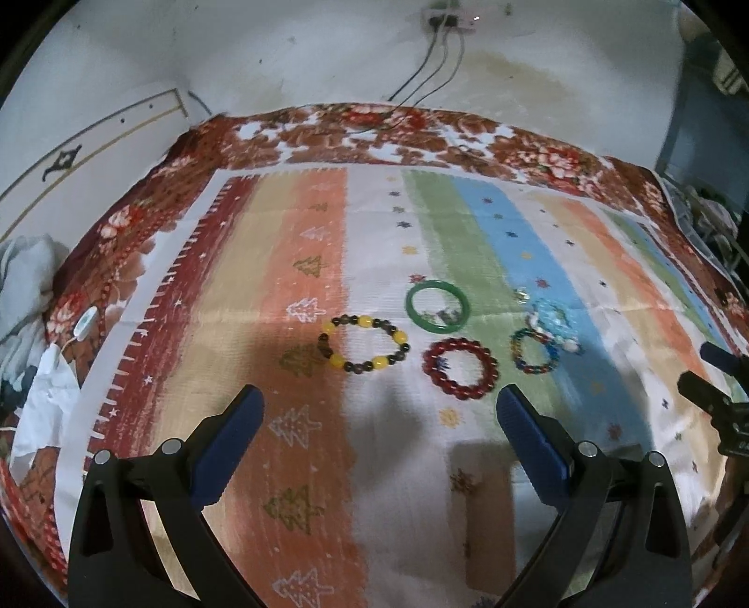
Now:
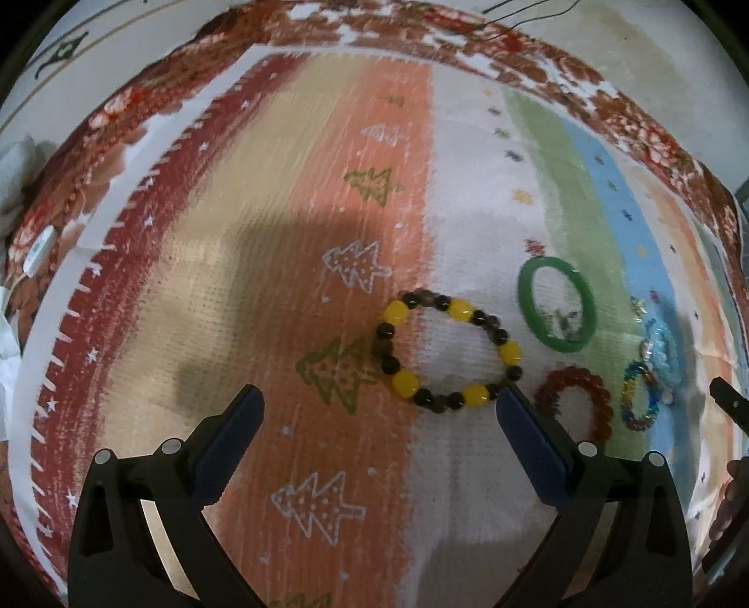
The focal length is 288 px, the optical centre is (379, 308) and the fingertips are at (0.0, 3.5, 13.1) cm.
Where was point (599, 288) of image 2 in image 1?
[477, 291]
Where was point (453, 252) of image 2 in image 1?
[361, 293]
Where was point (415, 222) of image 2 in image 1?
[336, 283]
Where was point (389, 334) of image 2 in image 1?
[325, 338]
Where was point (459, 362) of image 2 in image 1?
[369, 347]
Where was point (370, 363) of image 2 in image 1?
[317, 354]
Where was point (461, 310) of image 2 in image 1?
[365, 320]
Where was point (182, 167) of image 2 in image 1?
[191, 269]
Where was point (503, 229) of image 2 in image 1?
[394, 273]
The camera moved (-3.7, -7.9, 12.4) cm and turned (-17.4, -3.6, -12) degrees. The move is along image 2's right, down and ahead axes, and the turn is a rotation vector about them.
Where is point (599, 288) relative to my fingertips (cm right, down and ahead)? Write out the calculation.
Same point in image 1: (477, 291)
Lens distortion: too large to triangulate
Estimated depth ≈ 19.9 cm
Right of the camera ≈ 19.4 cm
Down from the camera ≈ -1.8 cm
Offset = (right, down, depth) - fingertips = (19.4, -1.8, 19.9) - (0.0, 3.5, 13.1) = (19.4, -5.3, 6.8) cm
Between the fingers? no
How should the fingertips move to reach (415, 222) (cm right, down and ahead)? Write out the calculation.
Same point in image 1: (336, 283)
Lens distortion: small
Corrected for the turn = (336, 283) rotated by (17.4, 3.6, 12) degrees = (368, 183)
Parallax in x = 368 - 415 = -47 px
Pixels from centre = 368 - 379 = -11 px
Depth = (focal length × move right - pixels from centre × move ahead) / parallax = (288 × (-3.7) - (-11) × 12.4) / (-47) = (-1065.6 - (-136.4)) / (-47) = -929.2 / (-47) = 19.8 cm
Right of the camera ≈ 2.6 cm
Down from the camera ≈ -6.2 cm
Offset = (right, down, depth) - fingertips = (2.6, -6.2, 19.8) - (0.0, 3.5, 13.1) = (2.6, -9.7, 6.7) cm
Between the fingers? no
